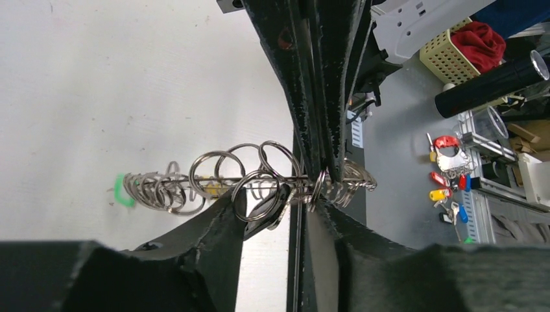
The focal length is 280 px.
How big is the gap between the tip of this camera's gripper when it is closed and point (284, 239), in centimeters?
27.4

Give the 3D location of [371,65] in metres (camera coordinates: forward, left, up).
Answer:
(0.427, -0.141, 0.140)

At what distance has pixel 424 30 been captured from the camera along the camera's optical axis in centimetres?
37.9

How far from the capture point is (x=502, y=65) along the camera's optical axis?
0.63 m

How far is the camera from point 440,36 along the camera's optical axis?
2.267 feet

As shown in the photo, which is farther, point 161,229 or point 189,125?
point 189,125

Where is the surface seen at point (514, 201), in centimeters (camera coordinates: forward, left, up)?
(79.9, -67.7, -12.3)

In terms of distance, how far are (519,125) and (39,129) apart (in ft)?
13.75

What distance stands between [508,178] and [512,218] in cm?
11.4

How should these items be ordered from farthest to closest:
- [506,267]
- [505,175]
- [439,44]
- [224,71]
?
[505,175]
[439,44]
[224,71]
[506,267]

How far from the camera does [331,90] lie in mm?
92

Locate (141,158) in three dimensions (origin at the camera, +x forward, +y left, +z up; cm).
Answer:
(33.4, 16.4, -0.1)

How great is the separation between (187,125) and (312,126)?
0.31 m

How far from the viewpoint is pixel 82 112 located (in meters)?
0.32

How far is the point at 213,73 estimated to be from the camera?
417 millimetres

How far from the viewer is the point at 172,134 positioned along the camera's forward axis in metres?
0.36

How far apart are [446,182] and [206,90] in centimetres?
57.7

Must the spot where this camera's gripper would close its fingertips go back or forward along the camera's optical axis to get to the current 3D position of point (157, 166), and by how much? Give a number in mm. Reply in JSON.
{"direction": "forward", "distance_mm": 192}

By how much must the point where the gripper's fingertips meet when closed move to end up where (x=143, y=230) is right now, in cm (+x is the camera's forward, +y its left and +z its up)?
(16.6, 15.1, -6.3)

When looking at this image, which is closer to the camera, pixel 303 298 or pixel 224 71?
pixel 303 298

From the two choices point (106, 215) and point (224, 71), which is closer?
point (106, 215)

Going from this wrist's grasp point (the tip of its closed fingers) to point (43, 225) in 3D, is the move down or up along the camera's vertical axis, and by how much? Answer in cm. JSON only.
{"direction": "down", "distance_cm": 4.7}

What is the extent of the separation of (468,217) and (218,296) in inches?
29.96

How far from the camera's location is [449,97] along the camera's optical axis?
0.71 metres

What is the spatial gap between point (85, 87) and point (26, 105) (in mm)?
58

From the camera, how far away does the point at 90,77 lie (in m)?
0.33

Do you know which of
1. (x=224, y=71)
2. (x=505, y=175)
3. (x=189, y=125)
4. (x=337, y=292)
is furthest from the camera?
(x=505, y=175)
